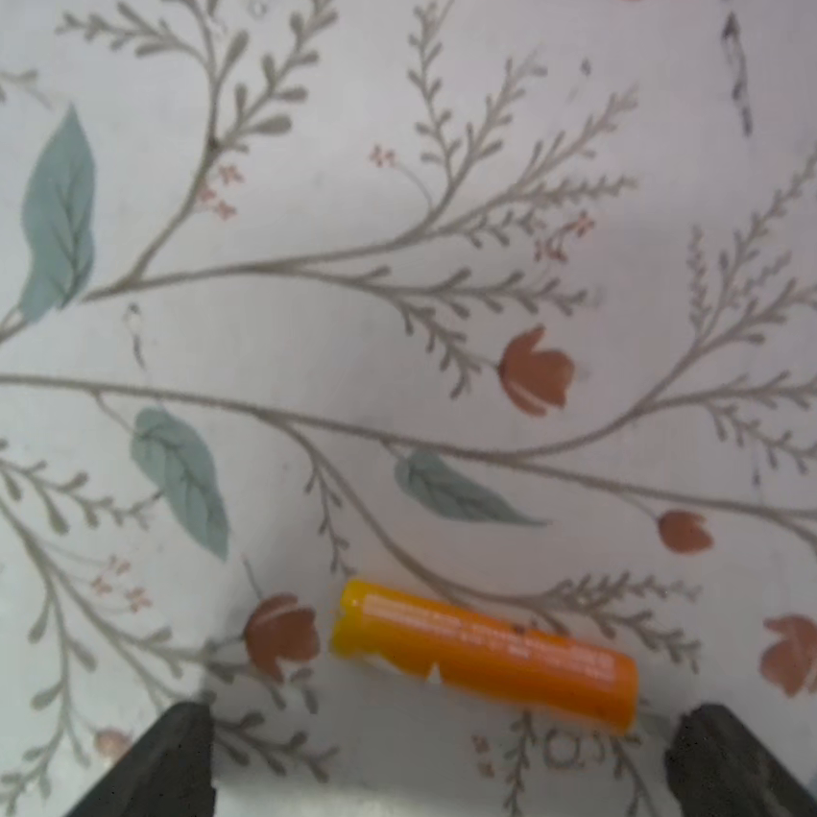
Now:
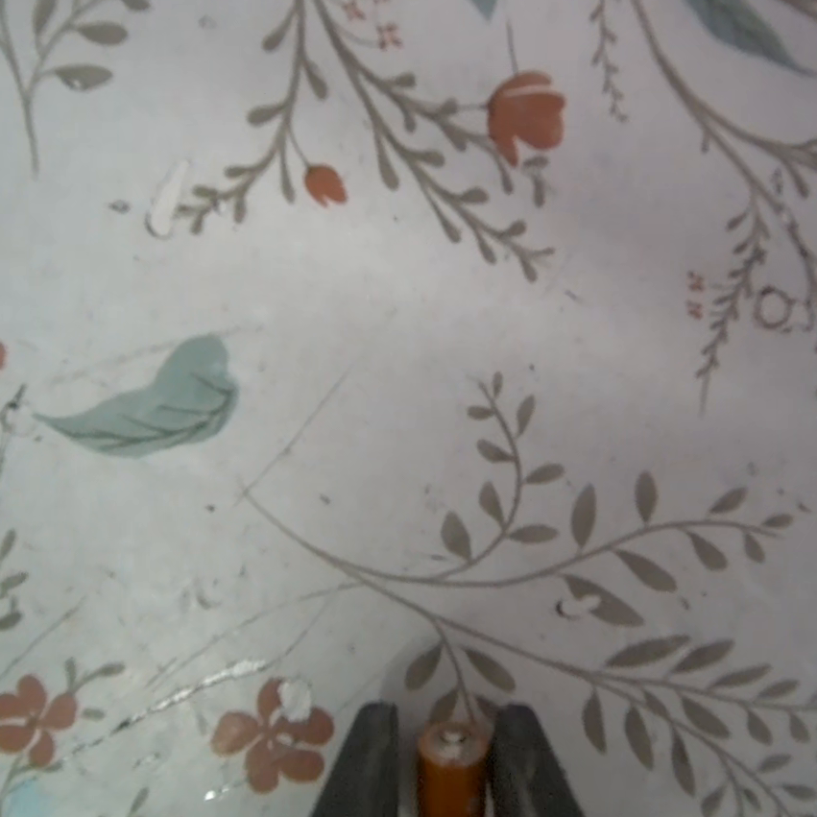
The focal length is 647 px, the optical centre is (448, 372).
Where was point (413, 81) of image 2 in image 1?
[171, 632]
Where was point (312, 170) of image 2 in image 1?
[101, 735]
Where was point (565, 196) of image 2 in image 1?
[337, 697]
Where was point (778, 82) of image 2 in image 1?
[513, 539]
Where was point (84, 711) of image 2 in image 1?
out of view
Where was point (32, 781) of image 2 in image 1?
out of view
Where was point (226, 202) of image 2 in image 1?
[32, 782]
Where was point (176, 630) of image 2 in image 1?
out of view
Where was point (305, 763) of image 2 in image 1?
out of view
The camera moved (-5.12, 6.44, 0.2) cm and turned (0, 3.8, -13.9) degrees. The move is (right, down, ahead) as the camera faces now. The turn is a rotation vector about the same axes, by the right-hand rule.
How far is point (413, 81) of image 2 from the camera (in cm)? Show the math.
Same point in image 1: (171, 632)
Lens distortion: small, but non-square pixels can throw off triangulation
Estimated depth ≈ 9.3 cm
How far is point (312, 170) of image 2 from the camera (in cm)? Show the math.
Same point in image 1: (101, 735)
Lens distortion: small, but non-square pixels can throw off triangulation
Estimated depth ≈ 9.3 cm
